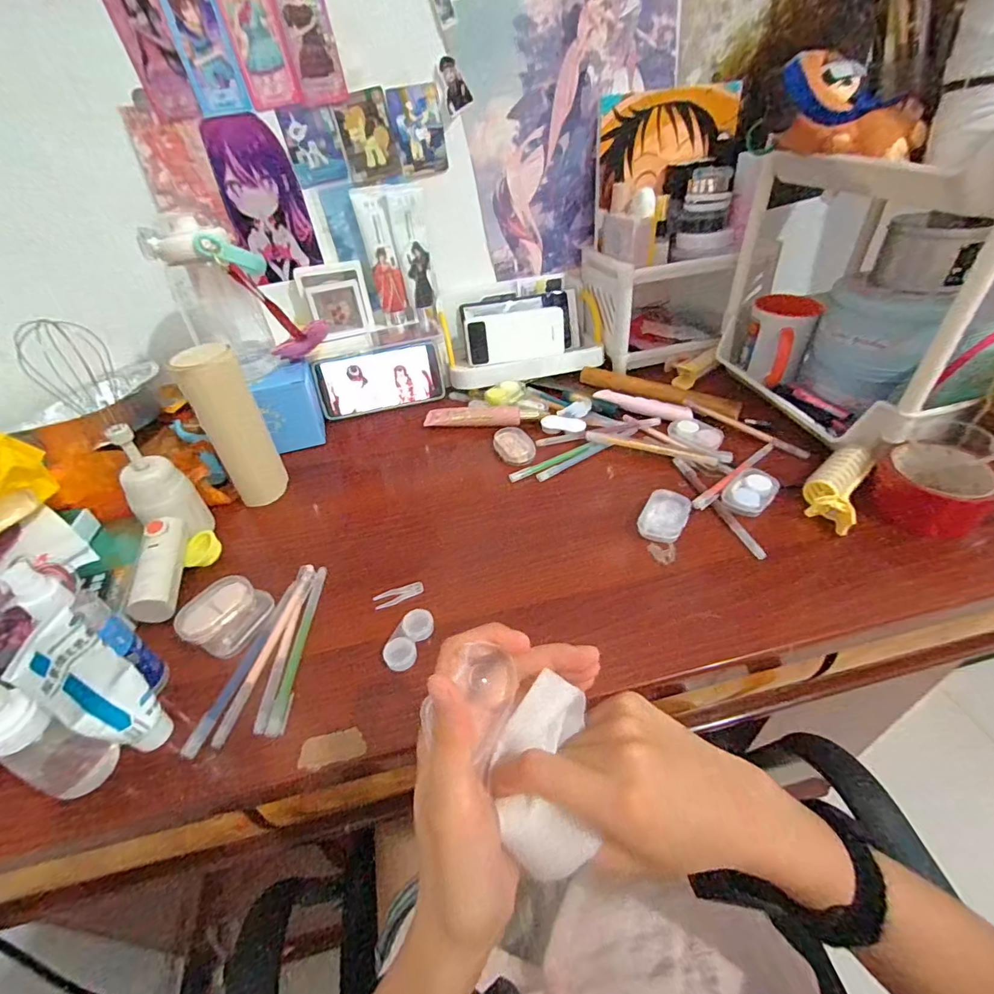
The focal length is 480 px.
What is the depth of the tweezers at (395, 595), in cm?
42.6
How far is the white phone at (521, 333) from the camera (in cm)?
71.0
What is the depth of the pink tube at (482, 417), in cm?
62.5
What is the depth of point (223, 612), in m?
0.384
